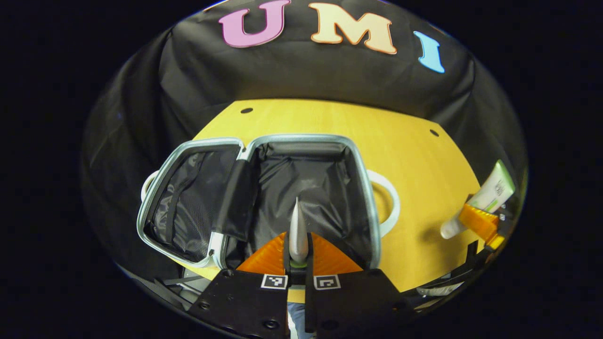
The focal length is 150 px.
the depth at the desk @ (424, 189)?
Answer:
Estimated at 29.6 centimeters.
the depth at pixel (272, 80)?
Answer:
Estimated at 52.8 centimeters.
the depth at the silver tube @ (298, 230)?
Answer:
Estimated at 10.7 centimeters.
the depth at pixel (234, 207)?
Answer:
Estimated at 21.0 centimeters.
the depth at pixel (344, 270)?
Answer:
Estimated at 7.3 centimeters.
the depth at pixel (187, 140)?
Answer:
Estimated at 71.8 centimeters.
